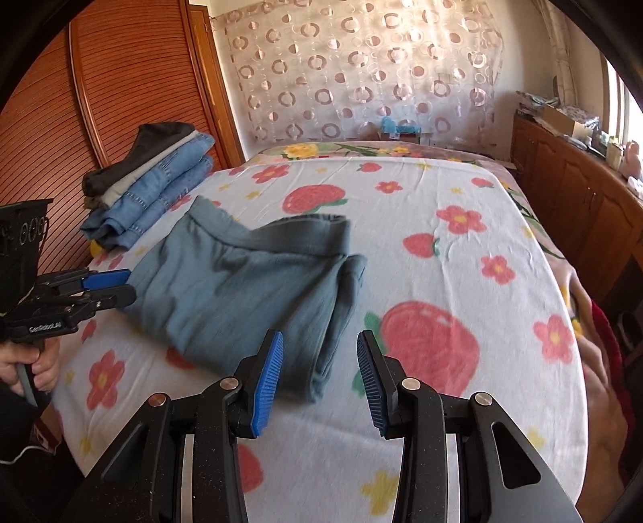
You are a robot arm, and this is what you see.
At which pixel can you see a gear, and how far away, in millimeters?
This photo doesn't show any gear.
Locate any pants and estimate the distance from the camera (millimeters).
<248, 293>, 191 mm
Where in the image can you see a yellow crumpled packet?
I don't see any yellow crumpled packet in this image.
